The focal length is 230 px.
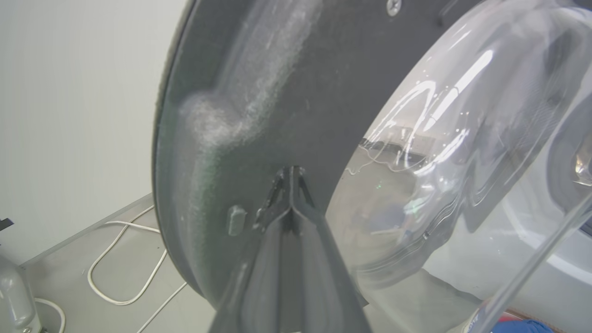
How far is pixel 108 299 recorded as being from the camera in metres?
0.60

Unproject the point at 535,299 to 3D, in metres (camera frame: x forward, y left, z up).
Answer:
(0.405, -0.471, -0.271)

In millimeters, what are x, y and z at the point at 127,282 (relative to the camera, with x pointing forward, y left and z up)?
(634, 475, -351)

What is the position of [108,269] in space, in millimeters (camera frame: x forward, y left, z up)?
(665, 558, -332)

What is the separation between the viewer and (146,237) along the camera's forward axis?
0.76 metres

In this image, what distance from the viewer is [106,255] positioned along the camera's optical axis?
707mm

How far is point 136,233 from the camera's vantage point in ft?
2.55

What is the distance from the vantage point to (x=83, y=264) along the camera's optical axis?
689 mm

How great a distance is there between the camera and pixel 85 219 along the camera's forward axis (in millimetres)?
756

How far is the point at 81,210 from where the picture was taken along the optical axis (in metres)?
0.73

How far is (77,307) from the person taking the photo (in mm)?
582

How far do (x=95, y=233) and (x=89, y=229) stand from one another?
24 mm

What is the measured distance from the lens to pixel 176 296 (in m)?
0.60
